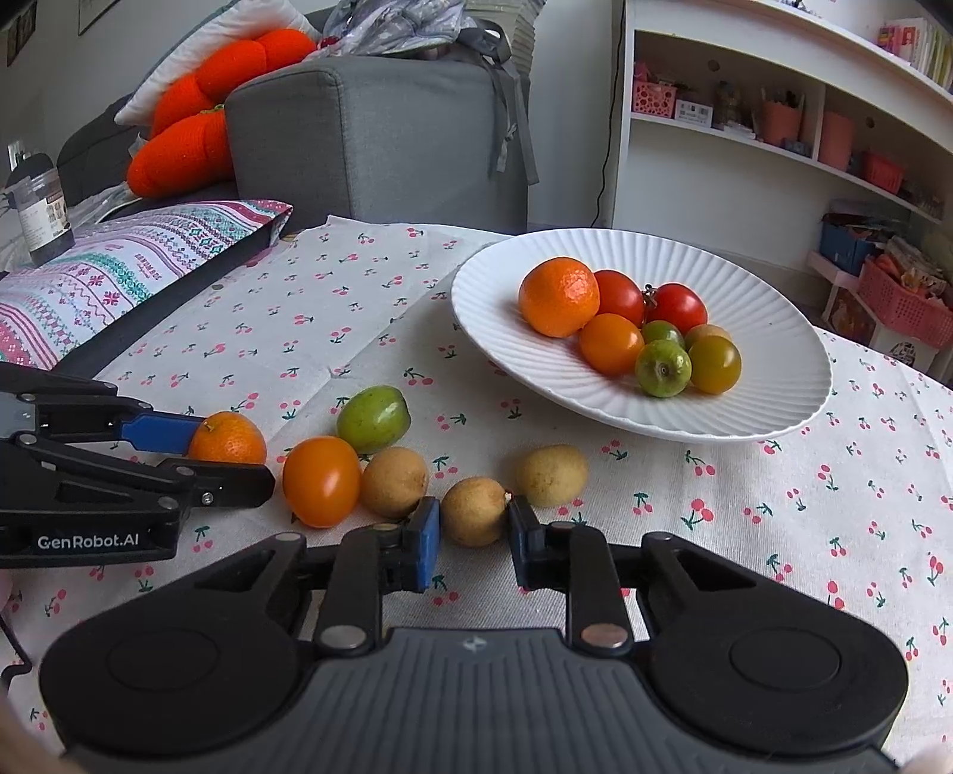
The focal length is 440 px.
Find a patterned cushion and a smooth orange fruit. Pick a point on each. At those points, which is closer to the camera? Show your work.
Patterned cushion: at (140, 264), depth ~ 29.4 cm
Smooth orange fruit: at (560, 291), depth ~ 20.4 cm
Comparison: 20.4 < 29.4
Closer to the camera: smooth orange fruit
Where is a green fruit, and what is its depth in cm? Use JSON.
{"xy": [663, 369], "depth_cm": 18.2}
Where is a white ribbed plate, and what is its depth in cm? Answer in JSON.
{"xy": [782, 388], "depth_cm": 18.0}
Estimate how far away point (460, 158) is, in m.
0.621
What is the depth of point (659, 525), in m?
0.163
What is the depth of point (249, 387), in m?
0.236
